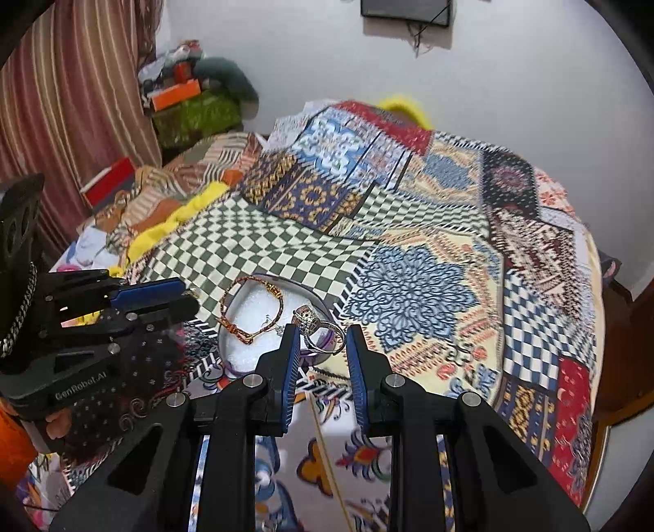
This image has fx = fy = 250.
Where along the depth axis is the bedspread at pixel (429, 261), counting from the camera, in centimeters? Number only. 27.1
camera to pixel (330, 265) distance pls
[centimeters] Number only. 27.4
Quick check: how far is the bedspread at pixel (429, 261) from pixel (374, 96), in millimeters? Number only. 1178
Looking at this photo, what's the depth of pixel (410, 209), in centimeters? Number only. 39.6
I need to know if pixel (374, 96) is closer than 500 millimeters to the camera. no
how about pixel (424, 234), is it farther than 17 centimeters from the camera yes
